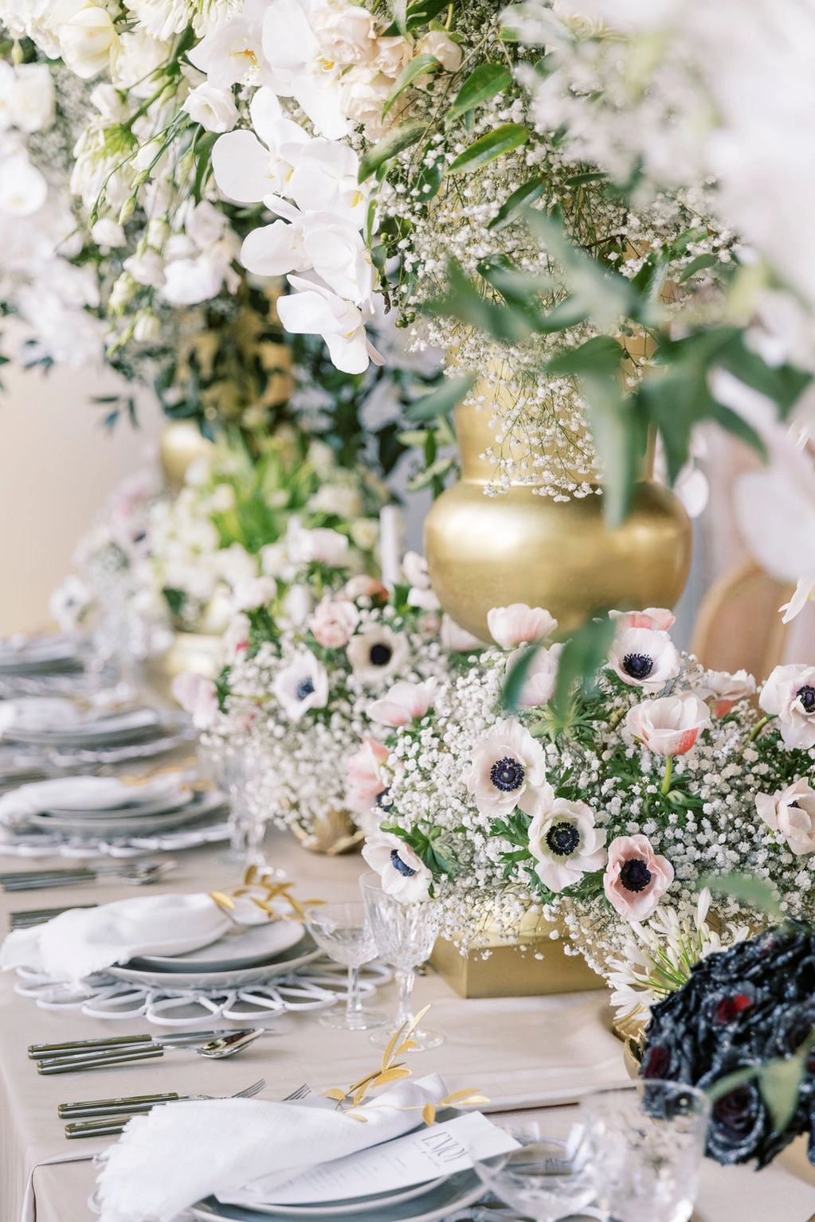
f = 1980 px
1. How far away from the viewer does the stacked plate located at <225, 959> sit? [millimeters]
2232 mm
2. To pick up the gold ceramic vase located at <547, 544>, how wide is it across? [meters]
0.314 m
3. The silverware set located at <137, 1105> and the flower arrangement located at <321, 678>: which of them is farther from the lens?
the flower arrangement
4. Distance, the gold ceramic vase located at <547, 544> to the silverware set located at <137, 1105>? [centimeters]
79.0 cm
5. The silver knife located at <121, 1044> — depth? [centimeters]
208.1 cm
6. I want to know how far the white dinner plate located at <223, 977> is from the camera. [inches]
87.0 in
